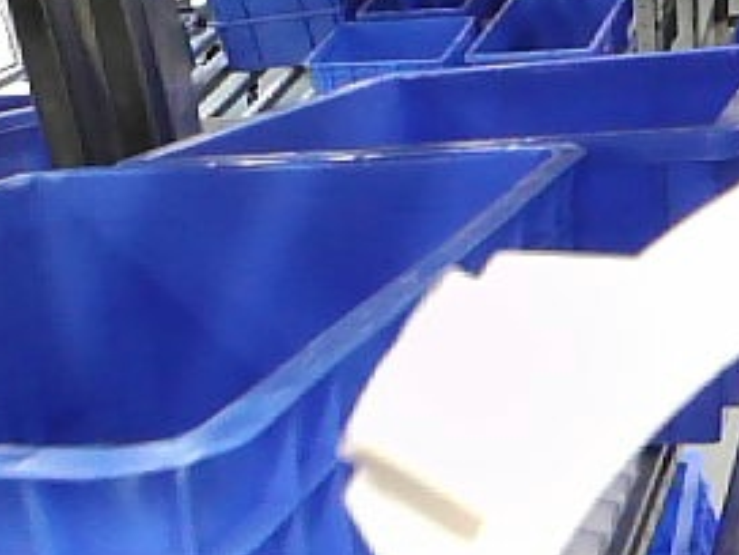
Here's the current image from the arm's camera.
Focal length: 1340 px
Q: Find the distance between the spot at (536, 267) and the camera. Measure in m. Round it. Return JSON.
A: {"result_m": 0.11}
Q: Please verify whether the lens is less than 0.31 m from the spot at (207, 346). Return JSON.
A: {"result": false}
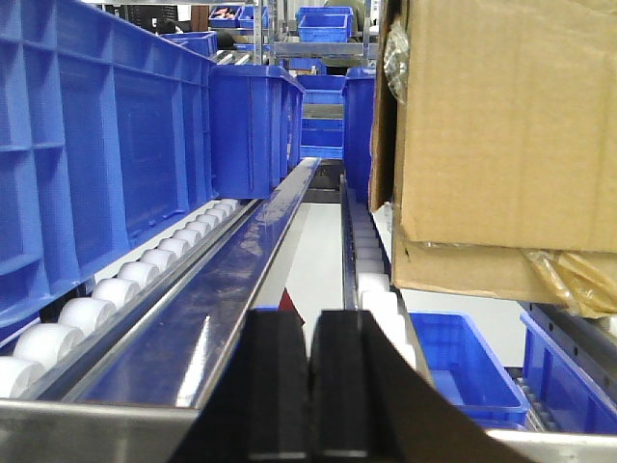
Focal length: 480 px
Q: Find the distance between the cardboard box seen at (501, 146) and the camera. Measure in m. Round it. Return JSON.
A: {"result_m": 0.27}
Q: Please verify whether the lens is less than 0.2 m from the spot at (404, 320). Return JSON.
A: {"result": false}
